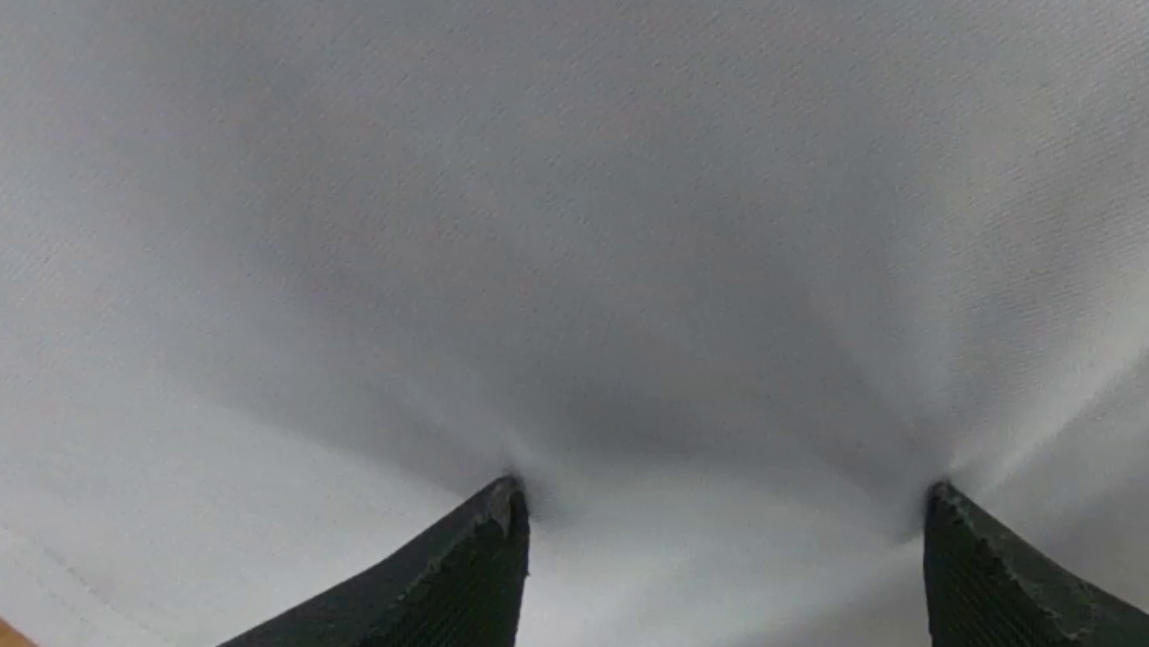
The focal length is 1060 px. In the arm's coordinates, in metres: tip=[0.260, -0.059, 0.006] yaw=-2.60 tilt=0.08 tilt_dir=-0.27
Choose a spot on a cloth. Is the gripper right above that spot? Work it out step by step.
Cloth: pixel (724, 93)
Where the gripper would land: (723, 499)
Error right in the picture ≈ -0.001 m
Error up in the picture ≈ 0.067 m
Picture right, in the arm's axes = (cos(yaw), sin(yaw)) = (cos(-2.60), sin(-2.60)) = (-0.857, -0.516)
Picture up, in the arm's axes = (-sin(yaw), cos(yaw)) = (0.516, -0.857)
Move = error right * picture right + error up * picture up = -0.001 * (-0.857, -0.516) + 0.067 * (0.516, -0.857) = (0.035, -0.057) m
Goal = tip + move = (0.260, -0.059) + (0.035, -0.057) = (0.295, -0.116) m
Length of the move = sqrt(0.035^2 + (-0.057)^2) = 0.067 m
Lined up (within 0.02 m)? 0.067 >= 0.02, so no
